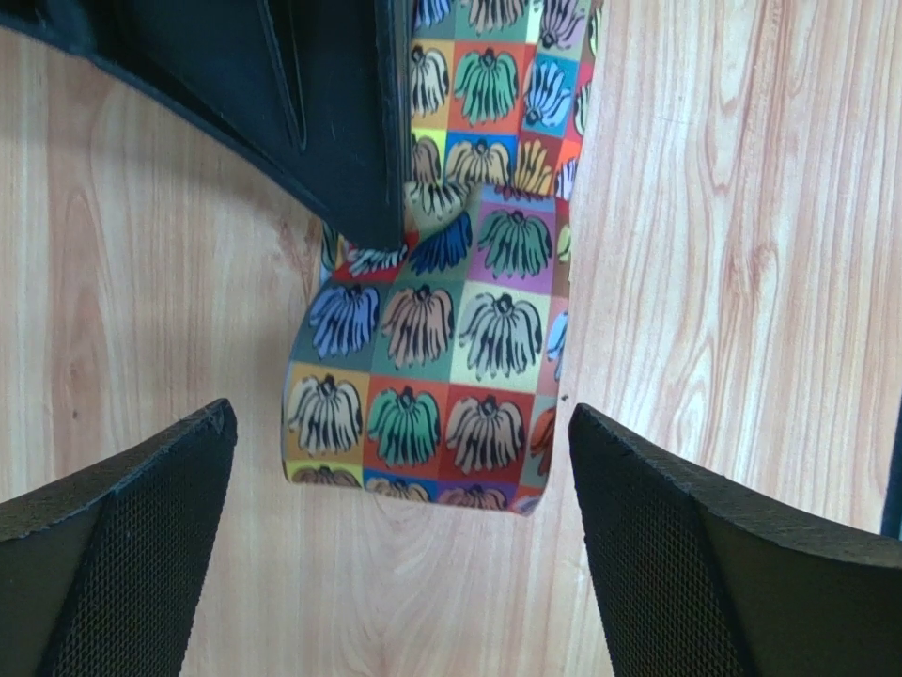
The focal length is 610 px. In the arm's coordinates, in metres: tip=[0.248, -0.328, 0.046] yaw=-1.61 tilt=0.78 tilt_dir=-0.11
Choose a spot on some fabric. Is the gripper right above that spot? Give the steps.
Fabric: at (430, 341)
Where the gripper would land: (400, 422)
Error right in the image ≈ 0.005 m
Error up in the image ≈ 0.022 m
Image right, in the arm's axes = (cos(yaw), sin(yaw)) = (cos(-1.61), sin(-1.61)) = (-0.039, -0.999)
Image up, in the arm's axes = (-sin(yaw), cos(yaw)) = (0.999, -0.039)
Move = error right * image right + error up * image up = 0.005 * (-0.039, -0.999) + 0.022 * (0.999, -0.039) = (0.022, -0.006) m
New position = tip + move = (0.248, -0.328) + (0.022, -0.006) = (0.270, -0.334) m
Length of the move = sqrt(0.022^2 + (-0.006)^2) = 0.023 m
Lined up (within 0.02 m)? 0.023 >= 0.02, so no
